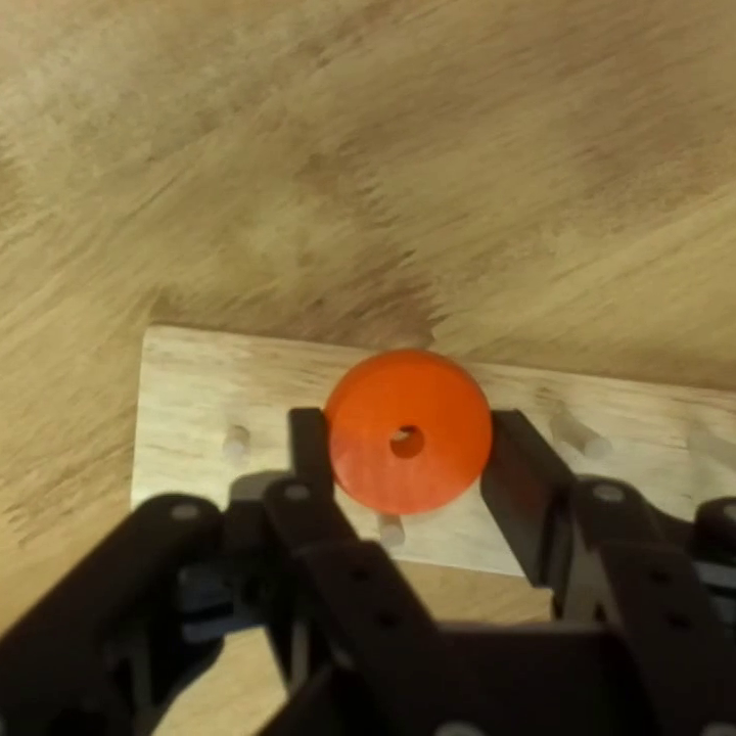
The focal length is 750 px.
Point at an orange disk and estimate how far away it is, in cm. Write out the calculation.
Pixel: (409, 417)
Edges: (400, 351), (419, 513)
Size in pixels = √((419 - 400)² + (513 - 351)²) = 163 px
Physical size ≈ 3.6 cm
Distance from the camera = focal length · physical size / size in pixels = 750 · 3.6 / 163 = 16.6 cm
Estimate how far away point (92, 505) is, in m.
0.21
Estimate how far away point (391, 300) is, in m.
0.20
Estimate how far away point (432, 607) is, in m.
0.21
